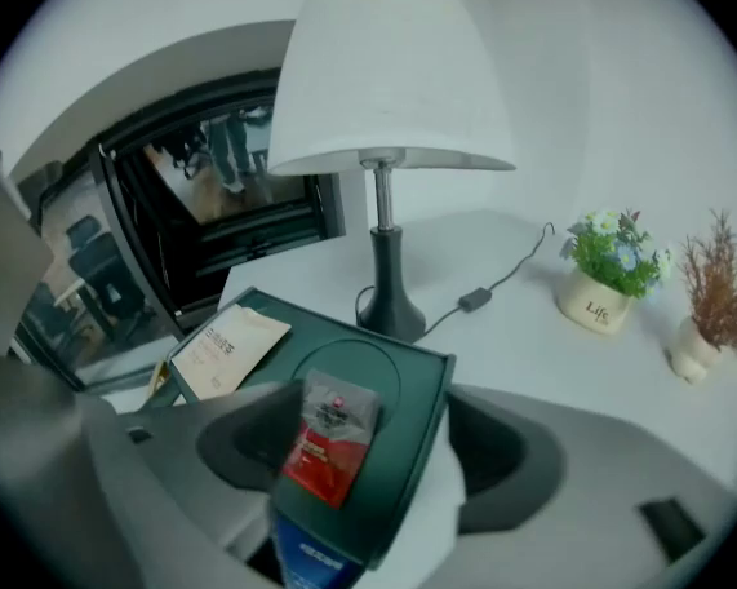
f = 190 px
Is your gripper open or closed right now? Your gripper is open.
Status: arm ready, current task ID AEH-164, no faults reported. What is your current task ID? The current task ID is AEH-164.
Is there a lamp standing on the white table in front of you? Yes, there is a lamp standing on the white table.
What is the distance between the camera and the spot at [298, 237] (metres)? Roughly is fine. Somewhere near 1.14 meters.
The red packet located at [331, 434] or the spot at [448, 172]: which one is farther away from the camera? The spot at [448, 172] is farther.
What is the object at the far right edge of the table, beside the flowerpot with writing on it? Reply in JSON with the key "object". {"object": "potted plant with reddish-brown stems"}
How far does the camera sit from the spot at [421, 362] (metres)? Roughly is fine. Looks like 0.14 meters.
